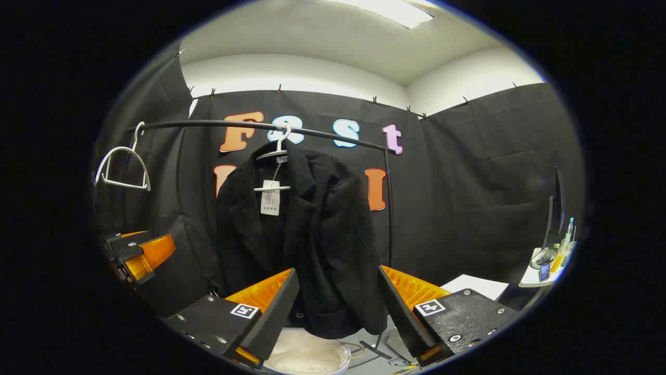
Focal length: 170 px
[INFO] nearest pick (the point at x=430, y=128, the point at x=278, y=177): The point at x=278, y=177
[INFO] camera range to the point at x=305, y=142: 1051 mm
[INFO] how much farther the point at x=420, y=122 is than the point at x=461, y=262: 447 mm
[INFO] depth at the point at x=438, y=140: 1213 mm
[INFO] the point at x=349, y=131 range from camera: 1109 mm
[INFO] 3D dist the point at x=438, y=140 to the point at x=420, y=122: 320 mm
